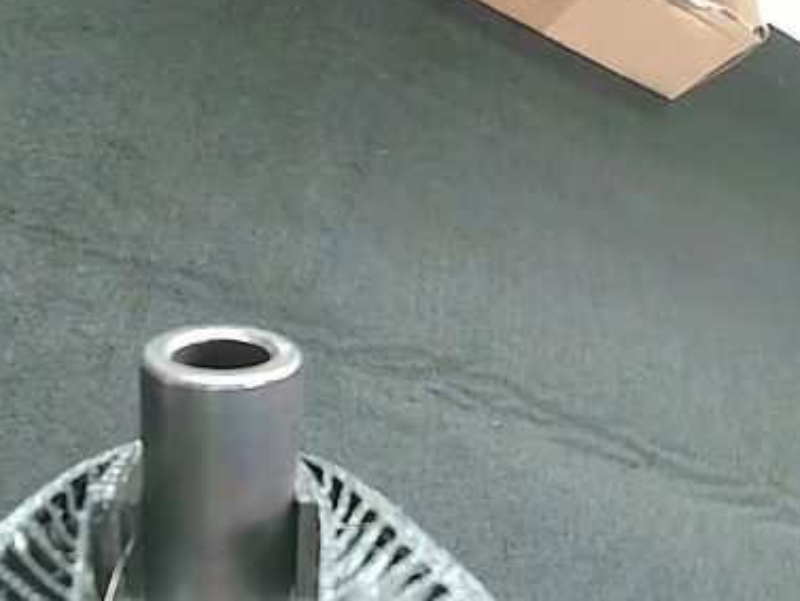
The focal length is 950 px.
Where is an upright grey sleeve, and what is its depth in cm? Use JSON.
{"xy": [219, 481], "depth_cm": 11.6}
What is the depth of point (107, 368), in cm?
26.2
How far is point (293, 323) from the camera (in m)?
0.299
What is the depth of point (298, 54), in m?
0.350
